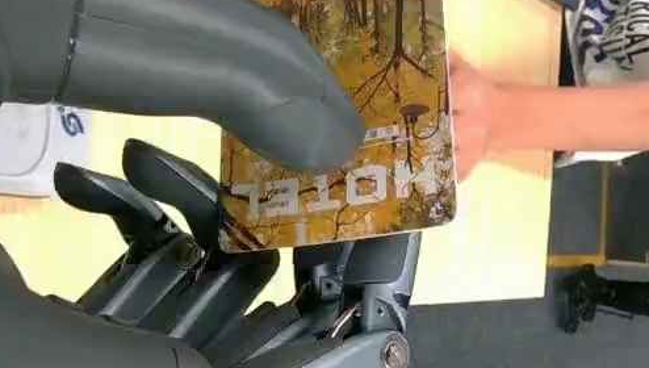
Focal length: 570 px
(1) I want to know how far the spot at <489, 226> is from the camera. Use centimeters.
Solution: 50.2 cm
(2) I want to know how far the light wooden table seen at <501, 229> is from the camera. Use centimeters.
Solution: 51.6 cm
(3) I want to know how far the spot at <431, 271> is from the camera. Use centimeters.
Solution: 44.1 cm
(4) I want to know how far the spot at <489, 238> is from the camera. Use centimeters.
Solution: 50.2 cm
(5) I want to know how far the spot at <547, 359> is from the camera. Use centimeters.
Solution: 211.3 cm
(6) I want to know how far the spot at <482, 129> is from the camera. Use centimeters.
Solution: 41.6 cm
